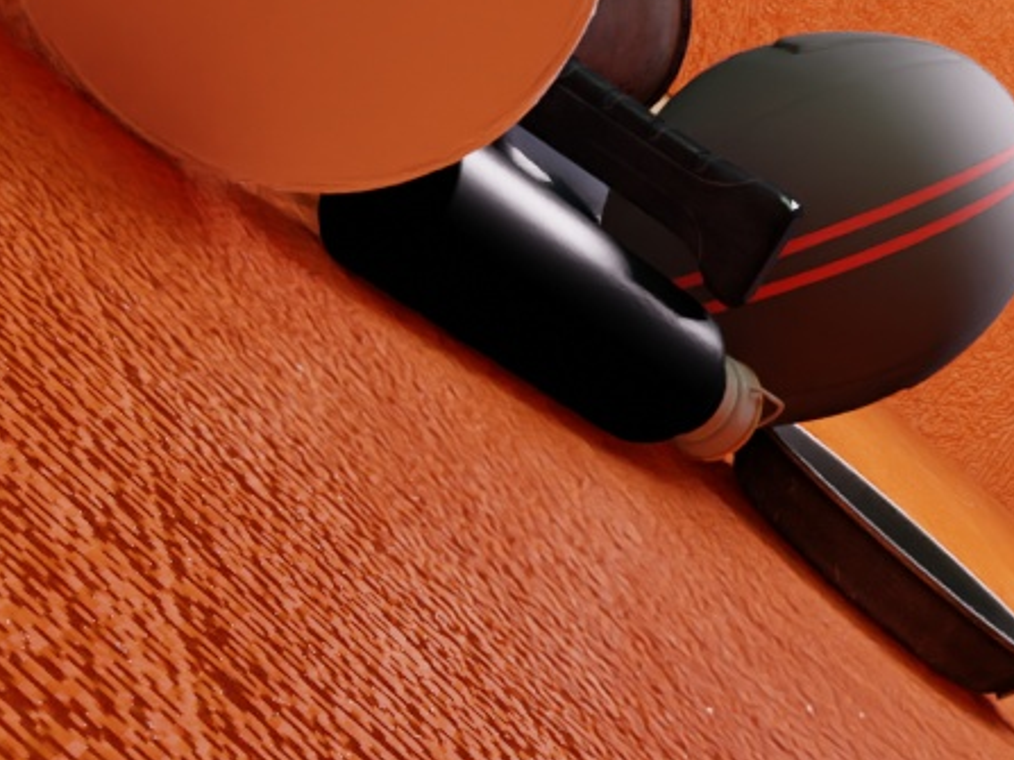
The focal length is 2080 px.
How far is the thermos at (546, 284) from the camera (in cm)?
76.2
